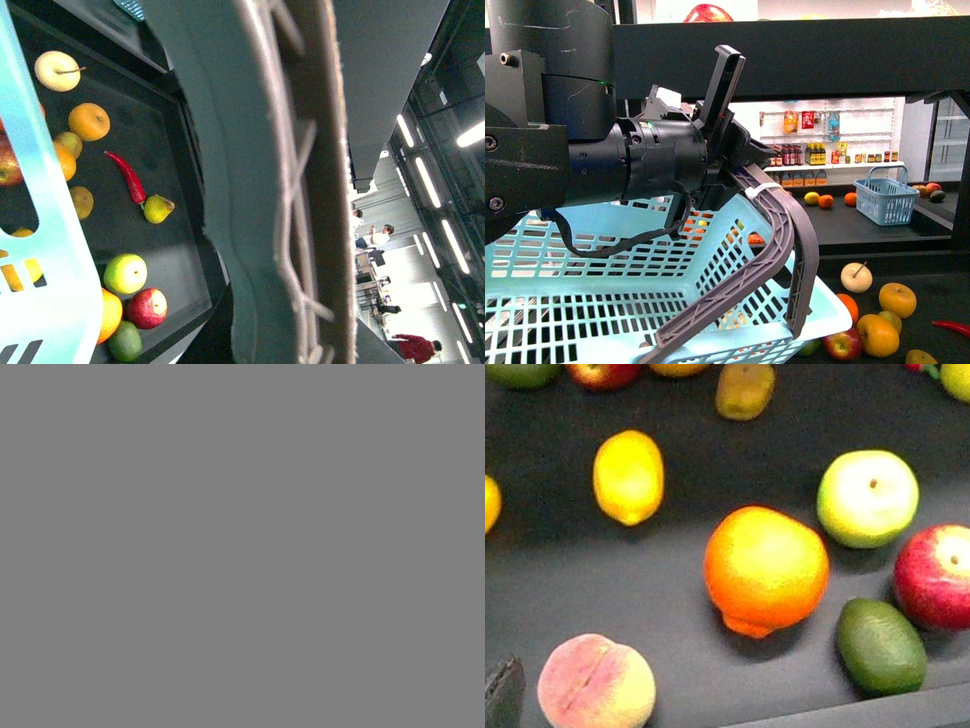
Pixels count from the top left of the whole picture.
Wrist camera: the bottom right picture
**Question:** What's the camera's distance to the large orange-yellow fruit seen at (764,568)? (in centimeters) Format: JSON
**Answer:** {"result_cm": 42.4}

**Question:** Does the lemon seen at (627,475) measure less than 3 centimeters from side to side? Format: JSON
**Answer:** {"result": false}

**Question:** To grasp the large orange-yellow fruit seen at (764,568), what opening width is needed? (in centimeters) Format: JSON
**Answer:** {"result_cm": 9.6}

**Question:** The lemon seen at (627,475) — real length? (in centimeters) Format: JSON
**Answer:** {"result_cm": 8.9}

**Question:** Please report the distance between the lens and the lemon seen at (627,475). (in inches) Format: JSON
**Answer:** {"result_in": 20.0}

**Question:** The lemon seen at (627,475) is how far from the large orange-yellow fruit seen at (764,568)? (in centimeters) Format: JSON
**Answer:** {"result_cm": 15.9}

